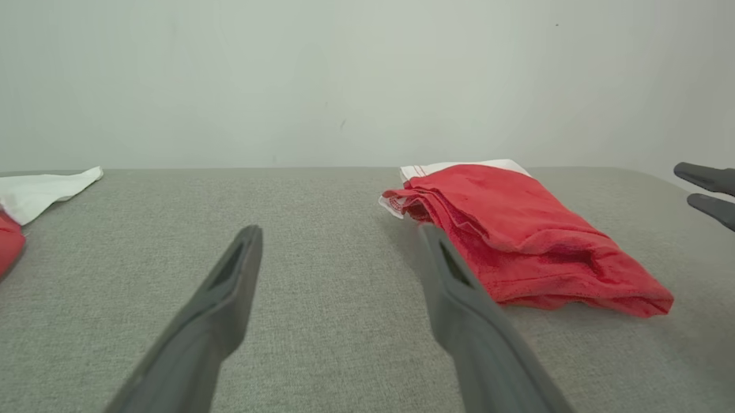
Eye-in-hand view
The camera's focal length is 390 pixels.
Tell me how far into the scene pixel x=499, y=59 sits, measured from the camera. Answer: 662 millimeters
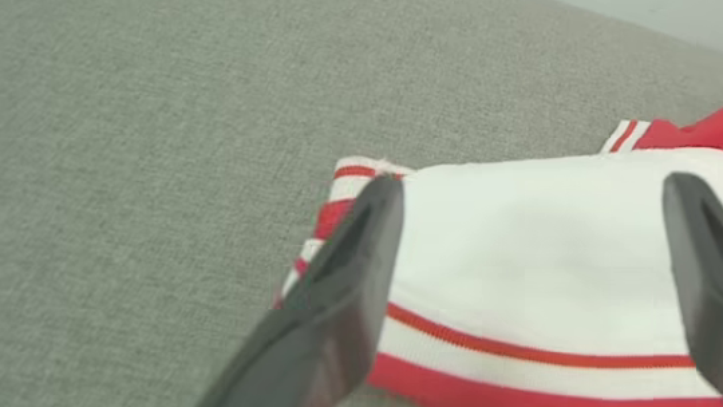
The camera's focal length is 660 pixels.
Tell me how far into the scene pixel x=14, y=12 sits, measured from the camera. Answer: 276 millimeters
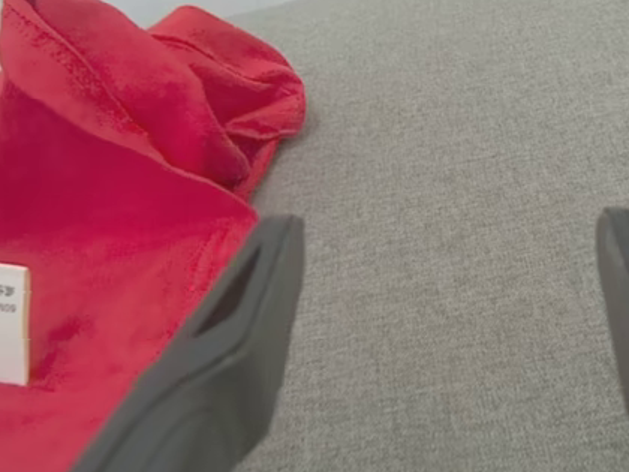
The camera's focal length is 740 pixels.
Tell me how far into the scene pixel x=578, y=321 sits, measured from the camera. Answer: 183 millimeters
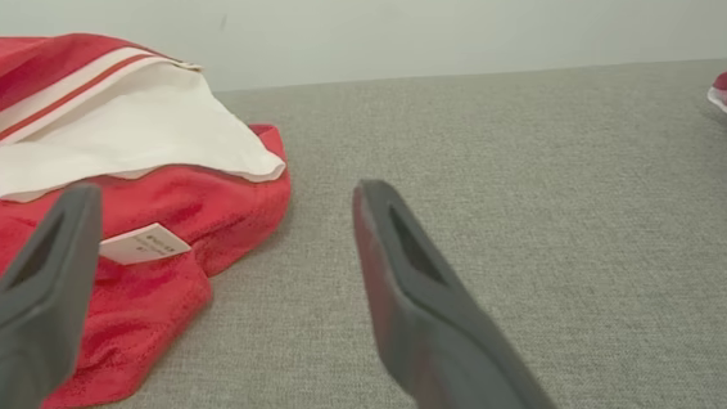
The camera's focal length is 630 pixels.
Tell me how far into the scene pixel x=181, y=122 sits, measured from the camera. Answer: 284 millimeters
